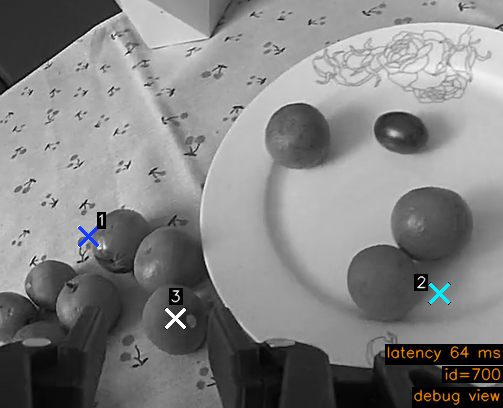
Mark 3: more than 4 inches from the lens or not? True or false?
True.

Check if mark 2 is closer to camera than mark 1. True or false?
True.

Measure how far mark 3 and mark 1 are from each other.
4.1 inches.

